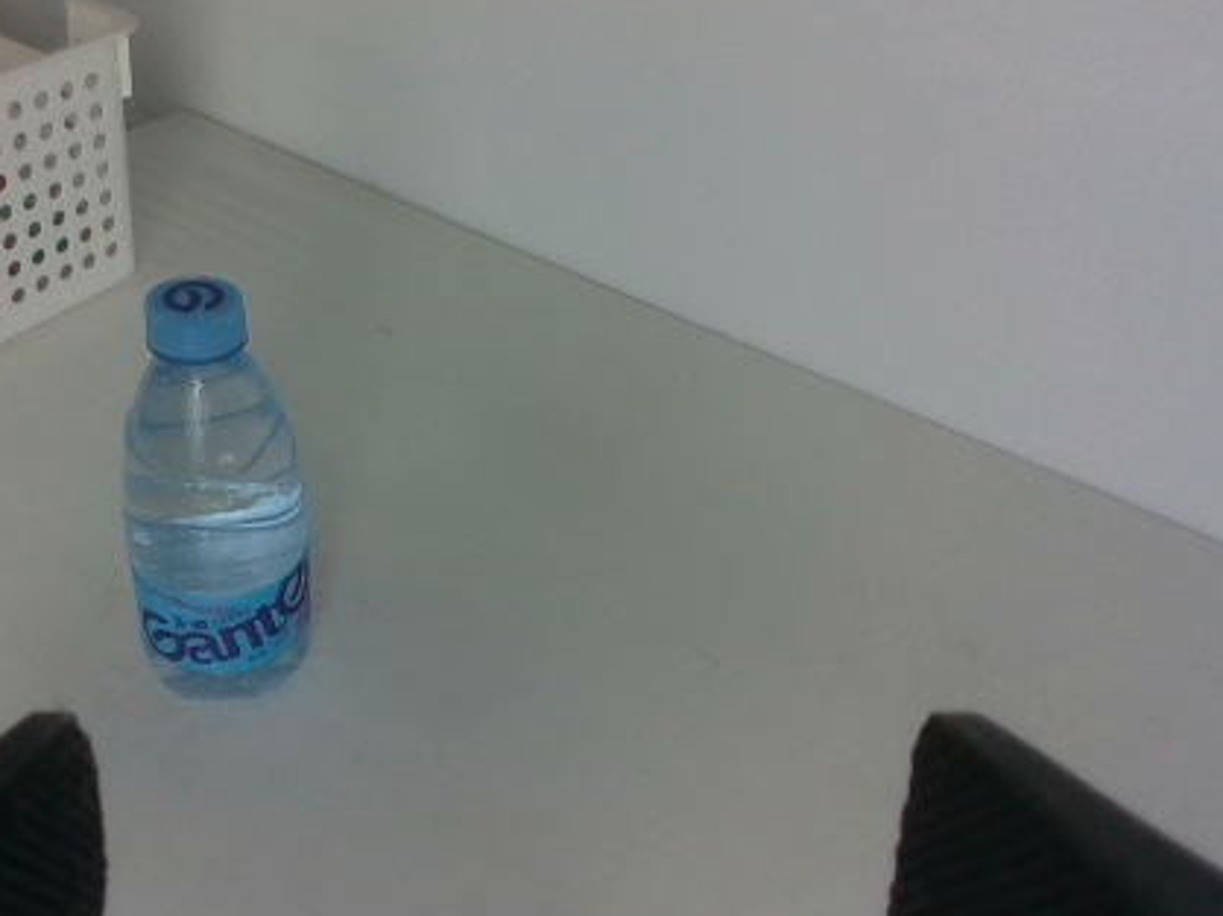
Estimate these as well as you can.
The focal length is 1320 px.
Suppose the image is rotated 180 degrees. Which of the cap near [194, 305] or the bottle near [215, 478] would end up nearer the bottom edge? the cap
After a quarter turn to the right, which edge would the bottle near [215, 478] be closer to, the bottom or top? top
